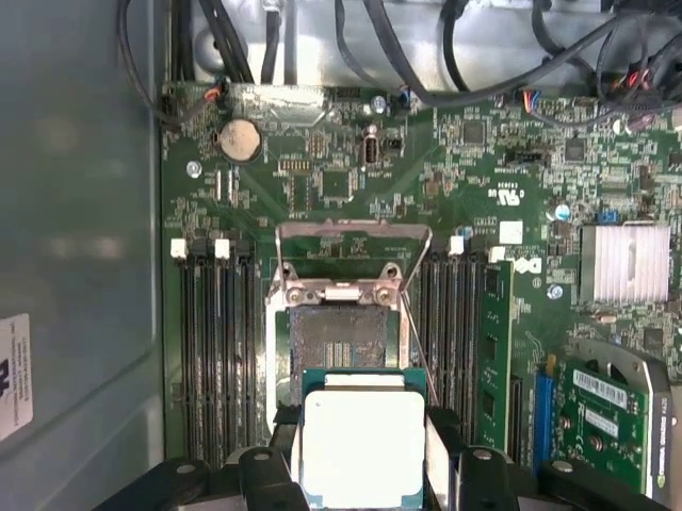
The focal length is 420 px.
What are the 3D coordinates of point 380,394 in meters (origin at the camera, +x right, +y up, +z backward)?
(0.015, -0.047, -0.149)

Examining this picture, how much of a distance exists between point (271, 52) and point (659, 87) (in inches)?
8.66

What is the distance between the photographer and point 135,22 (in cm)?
18.5

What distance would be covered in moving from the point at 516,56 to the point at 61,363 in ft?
0.864

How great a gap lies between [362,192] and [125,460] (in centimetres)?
16.8

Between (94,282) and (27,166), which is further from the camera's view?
(94,282)

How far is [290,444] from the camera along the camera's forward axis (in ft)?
0.395

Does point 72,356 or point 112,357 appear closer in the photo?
point 72,356

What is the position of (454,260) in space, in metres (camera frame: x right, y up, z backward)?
(0.060, 0.001, -0.219)

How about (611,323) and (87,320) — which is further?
(611,323)

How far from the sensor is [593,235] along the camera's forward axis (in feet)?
0.738

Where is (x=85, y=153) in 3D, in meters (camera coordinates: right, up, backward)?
(-0.086, 0.037, -0.142)

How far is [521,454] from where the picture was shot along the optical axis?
0.238 metres

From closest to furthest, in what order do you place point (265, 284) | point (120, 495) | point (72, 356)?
point (120, 495) → point (72, 356) → point (265, 284)

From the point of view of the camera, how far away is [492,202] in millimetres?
230

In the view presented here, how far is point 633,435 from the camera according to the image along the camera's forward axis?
0.171 metres

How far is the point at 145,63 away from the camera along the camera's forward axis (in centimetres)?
19.7

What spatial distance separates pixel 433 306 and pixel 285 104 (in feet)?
0.430

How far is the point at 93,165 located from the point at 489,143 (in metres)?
0.189

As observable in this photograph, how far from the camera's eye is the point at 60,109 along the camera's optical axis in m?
0.126

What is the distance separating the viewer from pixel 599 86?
22.2 cm

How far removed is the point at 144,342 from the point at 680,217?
0.298 m

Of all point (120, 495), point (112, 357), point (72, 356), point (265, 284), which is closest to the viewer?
point (120, 495)
